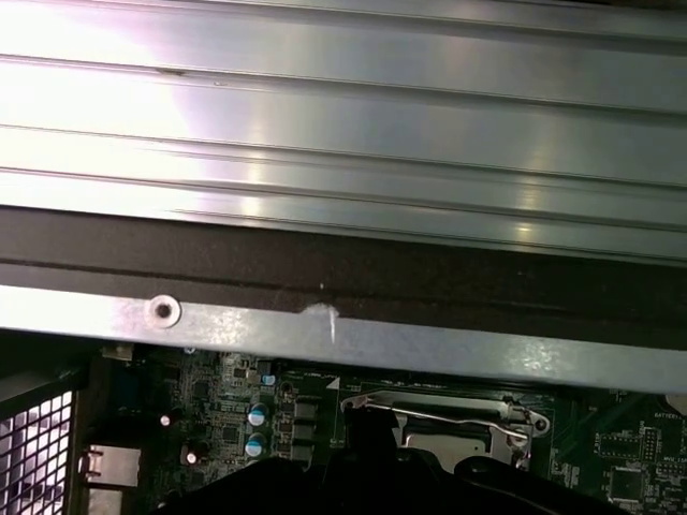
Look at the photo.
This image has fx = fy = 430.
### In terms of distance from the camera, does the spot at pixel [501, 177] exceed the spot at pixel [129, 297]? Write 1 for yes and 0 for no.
1

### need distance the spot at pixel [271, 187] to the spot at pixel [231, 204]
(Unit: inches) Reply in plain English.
The spot at pixel [231, 204] lies at a distance from the spot at pixel [271, 187] of about 1.0 inches.

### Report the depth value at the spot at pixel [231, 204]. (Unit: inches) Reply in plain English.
The spot at pixel [231, 204] sits 9.6 inches from the camera.

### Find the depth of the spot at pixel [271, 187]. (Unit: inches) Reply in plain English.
From the viewpoint of this photo, the spot at pixel [271, 187] is 9.5 inches away.

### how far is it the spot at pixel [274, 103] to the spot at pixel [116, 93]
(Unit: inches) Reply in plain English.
The distance of the spot at pixel [274, 103] from the spot at pixel [116, 93] is about 3.5 inches.

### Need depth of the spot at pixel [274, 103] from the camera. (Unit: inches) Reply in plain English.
Seen from the camera, the spot at pixel [274, 103] lies at a depth of 9.0 inches.

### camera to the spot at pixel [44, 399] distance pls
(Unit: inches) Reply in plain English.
In this image, the depth of the spot at pixel [44, 399] is roughly 6.2 inches.

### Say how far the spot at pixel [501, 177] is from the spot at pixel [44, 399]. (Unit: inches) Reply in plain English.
The spot at pixel [501, 177] and the spot at pixel [44, 399] sit about 9.3 inches from each other.

